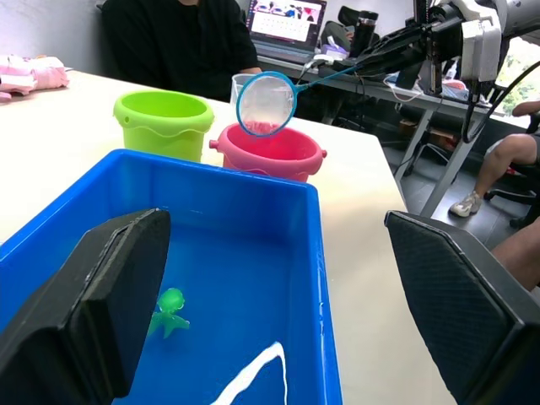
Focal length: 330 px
The point at 133,363 — depth?
It's roughly 2.7 inches from the lens.
The point at 105,249 — depth?
It's roughly 2.5 inches from the lens.
The point at 256,364 — depth?
It's roughly 8.0 inches from the lens.
The point at 312,15 — depth?
It's roughly 51.0 inches from the lens.
The point at 126,147 — depth?
It's roughly 15.0 inches from the lens.
The point at 177,314 — depth?
It's roughly 8.8 inches from the lens.
Find the depth of the point at 116,240.
Maybe 2.6 inches.
